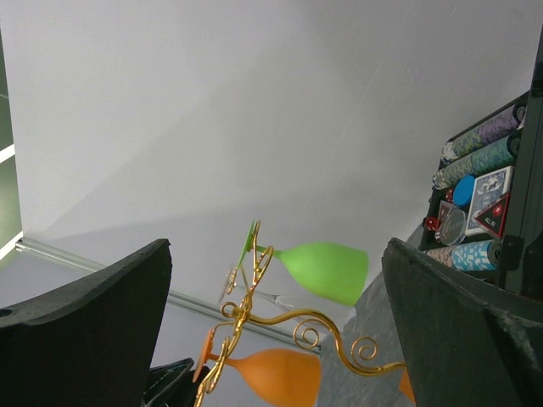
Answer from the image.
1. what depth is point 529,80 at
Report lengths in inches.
I'd say 23.6 in.
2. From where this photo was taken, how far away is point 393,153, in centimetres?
About 72.9 cm from the camera.
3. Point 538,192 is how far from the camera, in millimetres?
248 mm.
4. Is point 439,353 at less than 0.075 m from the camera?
nope
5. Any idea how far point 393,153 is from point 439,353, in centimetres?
Roughly 67.9 cm.
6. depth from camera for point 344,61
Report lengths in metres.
Approximately 0.642 m.
